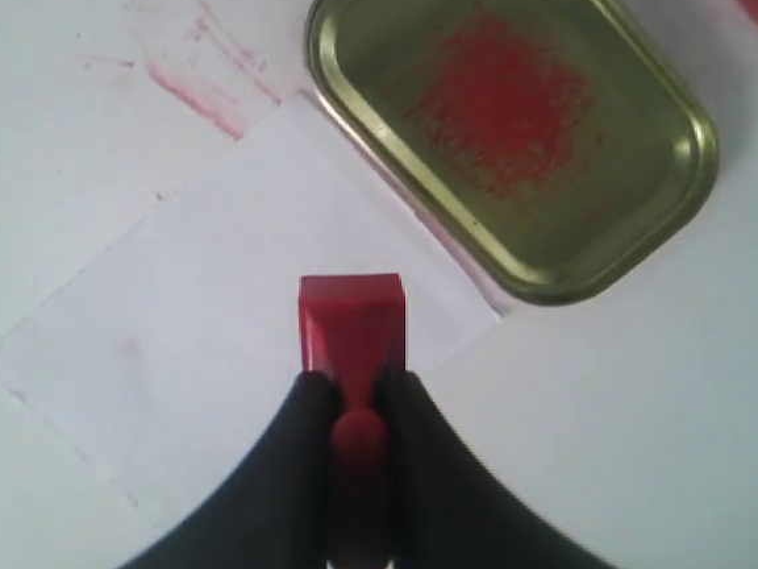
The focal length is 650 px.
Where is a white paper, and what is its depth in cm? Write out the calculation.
Location: (159, 361)
Edges: (89, 460), (402, 203)
Size in pixels = sqrt((402 - 89)**2 + (460 - 203)**2) = 405 px
Real size ~ 14.6 cm
Depth = focal length * real size / size in pixels = 650 * 14.6 / 405 = 23.4 cm
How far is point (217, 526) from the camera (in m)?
0.071
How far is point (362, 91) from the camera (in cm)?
21.2
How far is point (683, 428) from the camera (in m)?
0.240
